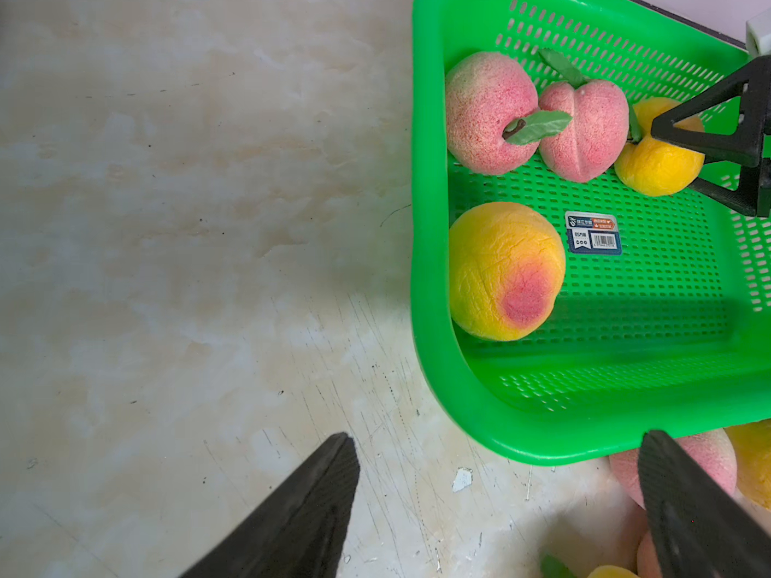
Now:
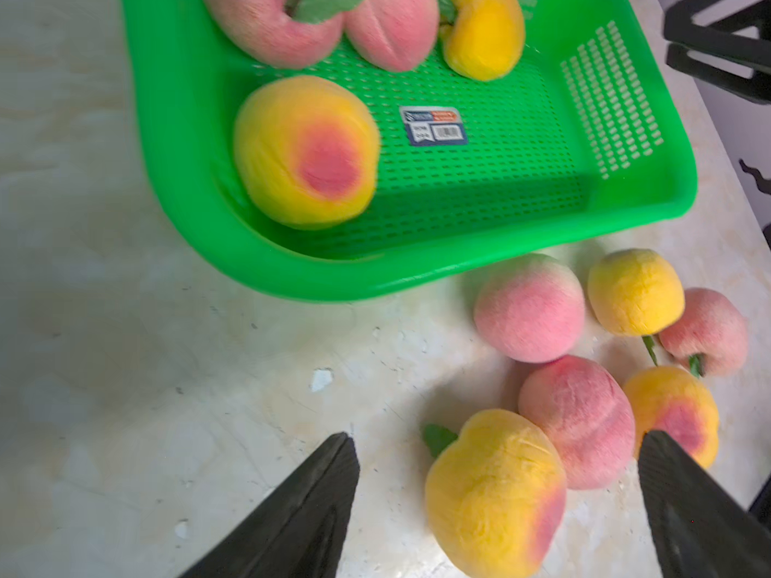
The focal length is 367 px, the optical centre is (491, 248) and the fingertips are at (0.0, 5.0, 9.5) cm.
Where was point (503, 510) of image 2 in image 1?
out of view
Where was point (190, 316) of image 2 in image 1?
[373, 393]
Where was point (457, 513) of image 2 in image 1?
out of view
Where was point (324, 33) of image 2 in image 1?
[527, 151]
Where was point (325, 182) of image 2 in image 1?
[519, 312]
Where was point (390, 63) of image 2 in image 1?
[572, 177]
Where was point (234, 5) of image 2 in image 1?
[465, 129]
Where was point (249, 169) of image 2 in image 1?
[457, 286]
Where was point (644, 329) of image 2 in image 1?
out of view
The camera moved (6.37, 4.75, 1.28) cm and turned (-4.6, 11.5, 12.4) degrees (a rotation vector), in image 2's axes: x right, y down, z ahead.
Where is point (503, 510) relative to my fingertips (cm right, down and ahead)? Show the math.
Same point in image 1: out of view, so can't triangulate
Depth ≈ 17.8 cm
Right of the camera ≈ 0.5 cm
Down from the camera ≈ 11.9 cm
From the fingertips = (right, down, depth) − fingertips = (0.5, 11.9, 17.8) − (0.0, 5.0, 9.5) = (0.5, 6.9, 8.3) cm
Between the fingers? no
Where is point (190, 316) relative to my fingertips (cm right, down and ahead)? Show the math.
Same point in image 1: (373, 393)
Lens distortion: small
Without the rotation = (373, 393) rotated by (4.6, -11.5, -12.4) degrees = (325, 401)
Parallax in x = 325 − 190 = 135 px
Pixels from centre = 325 − 491 = -166 px
Depth = (focal length × move right − pixels from centre × move ahead) ÷ parallax = (367 × 6.37 − (-166) × 1.28) ÷ 135 = (2337.79 − (-212.48)) ÷ 135 = 2550.27 ÷ 135 = 18.9 cm
Right of the camera ≈ -15.5 cm
Down from the camera ≈ 3.3 cm
From the fingertips = (right, down, depth) − fingertips = (-15.5, 3.3, 18.9) − (0.0, 5.0, 9.5) = (-15.5, -1.7, 9.4) cm
Between the fingers? no
